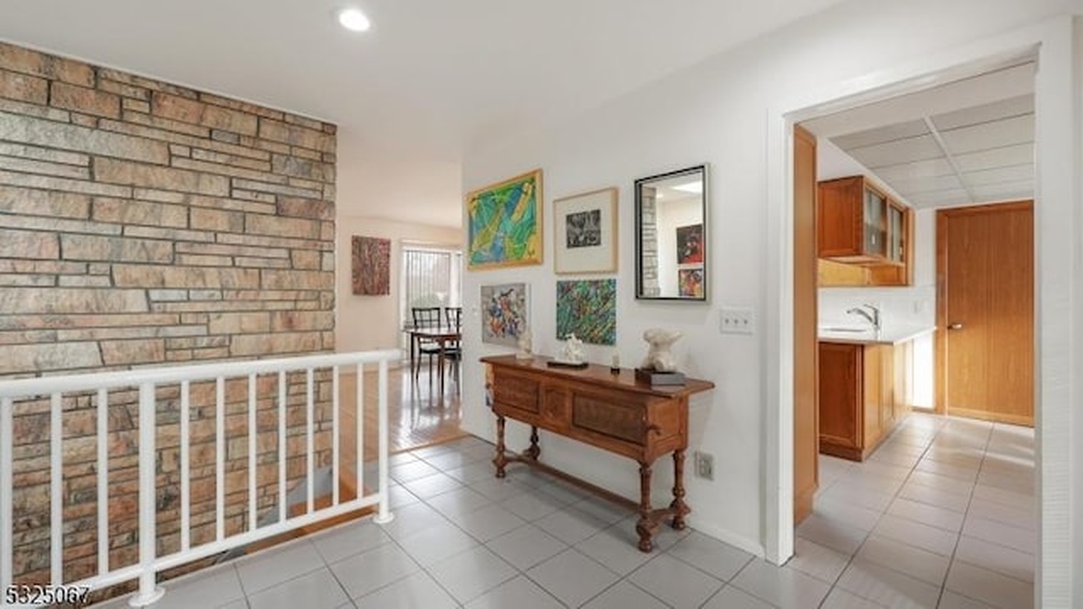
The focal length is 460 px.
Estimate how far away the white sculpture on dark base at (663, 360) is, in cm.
225.0
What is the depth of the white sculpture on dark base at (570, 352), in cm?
271.7
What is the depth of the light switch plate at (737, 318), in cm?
220.1
